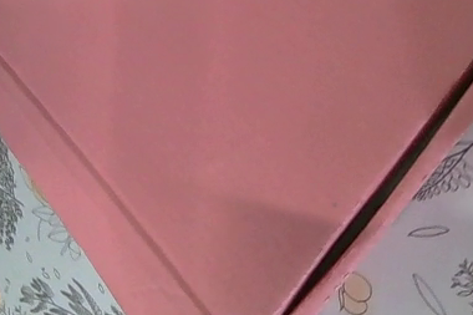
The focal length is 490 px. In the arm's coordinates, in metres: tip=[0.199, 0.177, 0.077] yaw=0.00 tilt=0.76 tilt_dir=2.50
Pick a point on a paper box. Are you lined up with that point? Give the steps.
Paper box: at (243, 11)
Where the gripper would land, going straight down: (319, 234)
Error right in the image: about -0.023 m
Error up in the image: about 0.058 m
Image right, in the arm's axes = (cos(yaw), sin(yaw)) = (cos(0.00), sin(0.00)) = (1.000, 0.000)
Image up, in the arm's axes = (-sin(yaw), cos(yaw)) = (0.000, 1.000)
Move = error right * image right + error up * image up = -0.023 * (1.000, 0.000) + 0.058 * (0.000, 1.000) = (-0.023, 0.058) m
Goal = tip + move = (0.199, 0.177) + (-0.023, 0.058) = (0.176, 0.235) m
Length of the move = sqrt((-0.023)^2 + 0.058^2) = 0.062 m
Lined up (within 0.02 m)? 0.062 >= 0.02, so no
